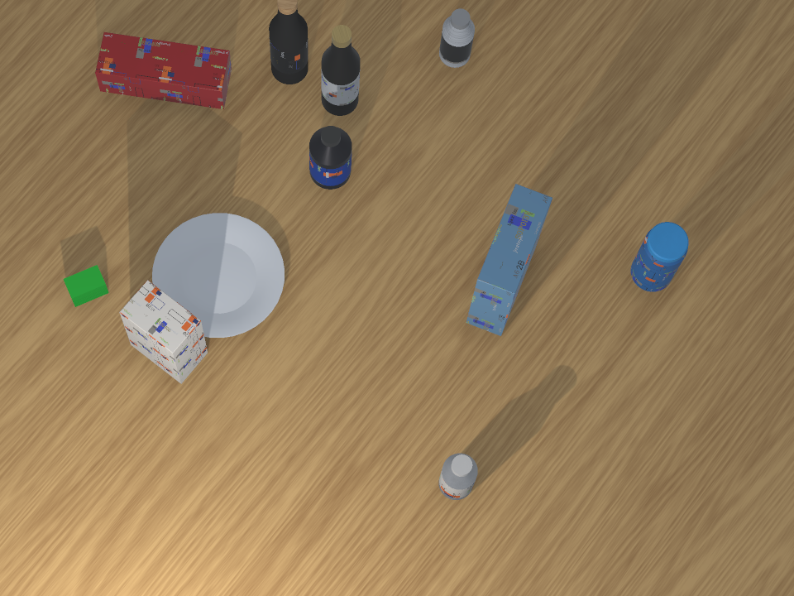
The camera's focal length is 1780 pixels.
Work out how far the box @ column 164, row 331 is from point column 356, row 38.
(a) 1.0 m
(b) 1.5 m
(c) 0.6 m
(d) 2.2 m
Answer:
c
From this vantage point, how far off is the bottle @ column 289, row 44?
(a) 13.0 m
(b) 6.0 m
(c) 2.7 m
Answer:
c
Compute the depth of point column 403, row 146 in camera coordinates.
(a) 2.8 m
(b) 1.8 m
Answer:
a
